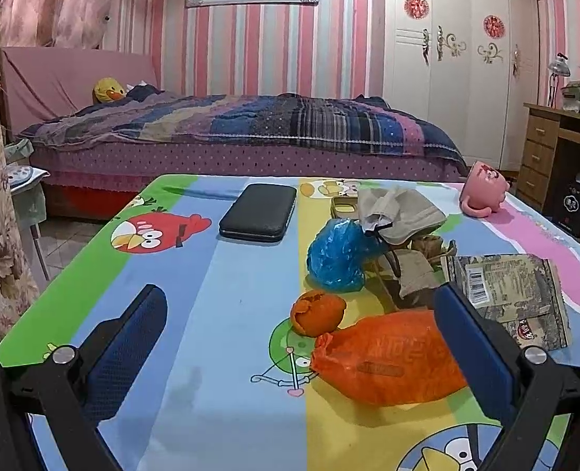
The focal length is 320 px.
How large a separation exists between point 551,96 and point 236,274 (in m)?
2.861

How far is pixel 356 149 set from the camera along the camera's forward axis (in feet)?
3.794

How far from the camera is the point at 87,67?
1.805 metres

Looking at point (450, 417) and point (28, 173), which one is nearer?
point (450, 417)

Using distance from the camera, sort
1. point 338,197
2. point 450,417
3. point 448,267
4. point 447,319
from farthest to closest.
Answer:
point 338,197 > point 448,267 > point 450,417 > point 447,319

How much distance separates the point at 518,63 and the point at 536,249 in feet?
9.253

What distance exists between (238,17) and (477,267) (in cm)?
321.3

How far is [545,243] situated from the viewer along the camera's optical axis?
0.365 m

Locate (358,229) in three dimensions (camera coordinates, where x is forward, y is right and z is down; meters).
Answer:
(0.282, 0.060, -0.005)

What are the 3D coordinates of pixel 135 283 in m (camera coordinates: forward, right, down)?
(0.295, -0.153, 0.051)

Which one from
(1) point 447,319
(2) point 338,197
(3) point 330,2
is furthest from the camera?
(3) point 330,2

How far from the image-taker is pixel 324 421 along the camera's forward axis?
0.178 meters

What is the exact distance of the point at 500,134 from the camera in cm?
234.0

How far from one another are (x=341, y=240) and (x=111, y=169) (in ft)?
4.289

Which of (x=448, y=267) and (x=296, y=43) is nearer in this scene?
(x=448, y=267)

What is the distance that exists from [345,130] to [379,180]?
67.8cm

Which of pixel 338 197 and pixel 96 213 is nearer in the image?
pixel 338 197

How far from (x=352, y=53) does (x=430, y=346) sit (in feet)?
10.230

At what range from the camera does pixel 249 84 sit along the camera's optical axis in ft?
9.459

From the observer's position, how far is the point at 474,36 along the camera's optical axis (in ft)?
6.596

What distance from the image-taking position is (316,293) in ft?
0.844

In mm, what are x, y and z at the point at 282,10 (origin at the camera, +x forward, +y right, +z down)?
(2541, -81, -2101)

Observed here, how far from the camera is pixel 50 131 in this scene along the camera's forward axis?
1.241 m
